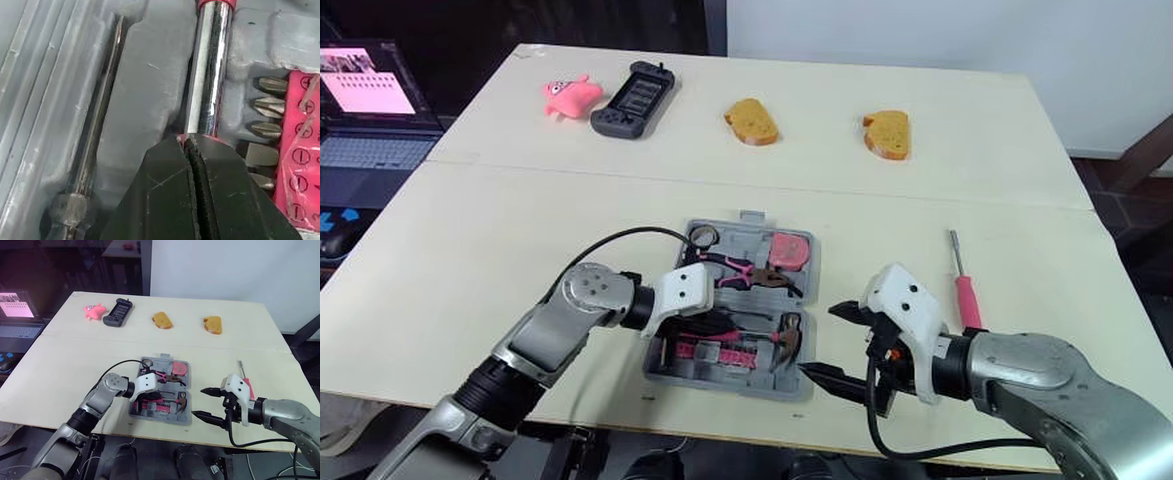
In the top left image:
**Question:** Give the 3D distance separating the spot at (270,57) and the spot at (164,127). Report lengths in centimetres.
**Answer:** Just about 4.0 cm.

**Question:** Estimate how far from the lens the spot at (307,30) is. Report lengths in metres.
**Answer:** About 0.130 m from the camera.

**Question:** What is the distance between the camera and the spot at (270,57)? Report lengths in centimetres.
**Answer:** About 12.6 cm from the camera.

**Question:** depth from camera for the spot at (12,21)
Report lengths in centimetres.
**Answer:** It's roughly 12.8 cm from the lens.

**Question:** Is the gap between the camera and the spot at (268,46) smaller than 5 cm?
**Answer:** no

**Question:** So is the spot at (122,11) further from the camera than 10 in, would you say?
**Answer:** no

